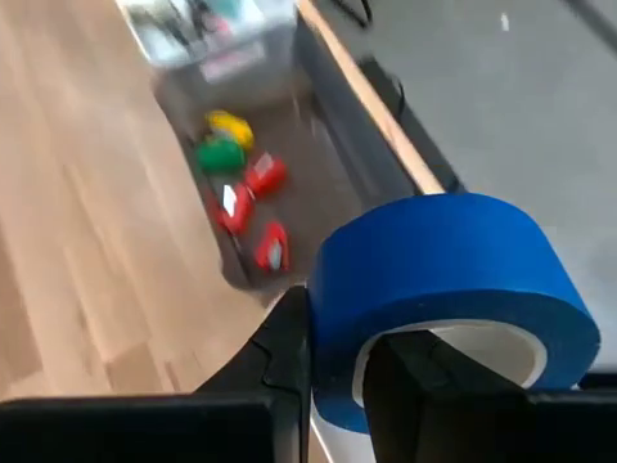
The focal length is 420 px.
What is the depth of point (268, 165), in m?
0.36
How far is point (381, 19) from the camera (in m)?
1.56
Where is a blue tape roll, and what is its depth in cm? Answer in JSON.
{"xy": [445, 256], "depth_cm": 7.4}
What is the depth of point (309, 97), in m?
0.40
